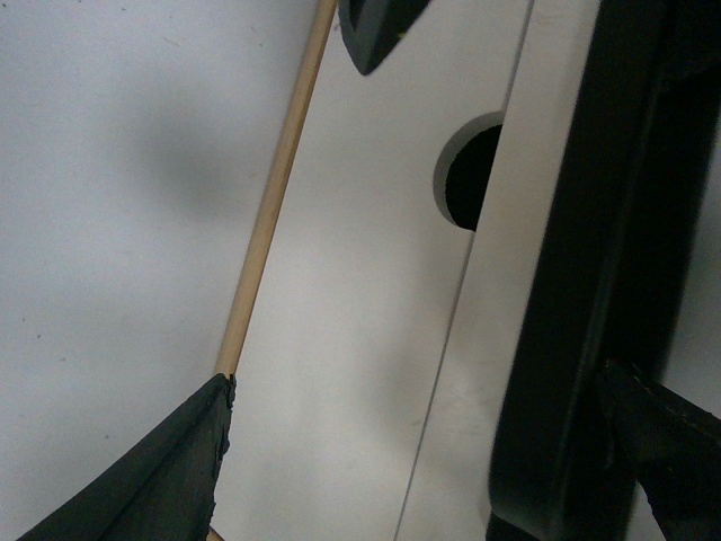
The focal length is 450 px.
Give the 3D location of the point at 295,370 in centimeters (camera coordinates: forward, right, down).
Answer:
(18.5, -2.7, 3.9)

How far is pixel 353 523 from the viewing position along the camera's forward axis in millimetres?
148

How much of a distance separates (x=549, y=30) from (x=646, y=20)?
0.159ft

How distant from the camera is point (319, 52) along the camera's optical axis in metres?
0.226

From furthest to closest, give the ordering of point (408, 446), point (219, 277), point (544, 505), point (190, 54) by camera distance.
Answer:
1. point (219, 277)
2. point (190, 54)
3. point (408, 446)
4. point (544, 505)

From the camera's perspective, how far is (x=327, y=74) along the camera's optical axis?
0.715 ft

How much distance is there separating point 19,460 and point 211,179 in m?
0.136

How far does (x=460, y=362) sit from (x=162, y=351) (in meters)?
0.139

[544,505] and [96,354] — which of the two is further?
[96,354]

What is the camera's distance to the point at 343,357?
0.168m

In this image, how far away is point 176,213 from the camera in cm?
19.9

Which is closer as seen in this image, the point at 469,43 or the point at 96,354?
the point at 469,43

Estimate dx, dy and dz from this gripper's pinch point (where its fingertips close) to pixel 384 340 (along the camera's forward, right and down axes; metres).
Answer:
(0.057, 0.000, 0.000)

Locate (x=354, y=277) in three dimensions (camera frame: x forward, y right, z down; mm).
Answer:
(174, -3, 1)

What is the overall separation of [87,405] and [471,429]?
15.5cm

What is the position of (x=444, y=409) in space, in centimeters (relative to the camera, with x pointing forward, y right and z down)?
(13.4, 2.5, 4.0)

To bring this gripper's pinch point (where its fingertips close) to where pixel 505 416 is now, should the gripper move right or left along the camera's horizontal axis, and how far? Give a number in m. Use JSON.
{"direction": "right", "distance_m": 0.022}

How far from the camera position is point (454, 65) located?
0.532 ft

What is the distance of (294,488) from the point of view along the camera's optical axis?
0.169m

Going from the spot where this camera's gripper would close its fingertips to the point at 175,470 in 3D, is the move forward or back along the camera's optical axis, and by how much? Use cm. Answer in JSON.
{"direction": "back", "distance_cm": 2.5}

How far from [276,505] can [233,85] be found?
0.608 ft

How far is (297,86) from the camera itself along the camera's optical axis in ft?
0.761

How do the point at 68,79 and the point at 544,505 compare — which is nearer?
the point at 544,505

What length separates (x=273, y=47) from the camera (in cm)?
22.3

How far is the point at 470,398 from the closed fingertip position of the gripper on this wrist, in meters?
0.039

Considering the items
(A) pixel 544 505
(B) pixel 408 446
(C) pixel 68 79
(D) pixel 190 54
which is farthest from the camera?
(D) pixel 190 54

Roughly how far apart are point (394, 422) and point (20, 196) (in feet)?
0.502
